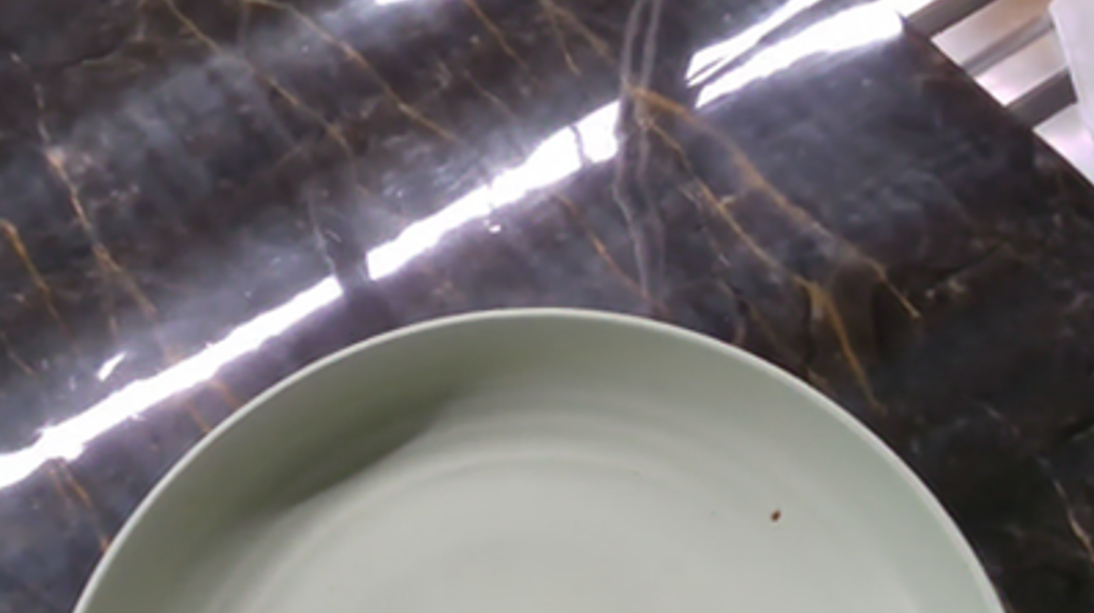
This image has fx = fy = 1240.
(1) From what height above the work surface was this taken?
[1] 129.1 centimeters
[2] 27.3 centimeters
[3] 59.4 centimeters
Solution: [2]
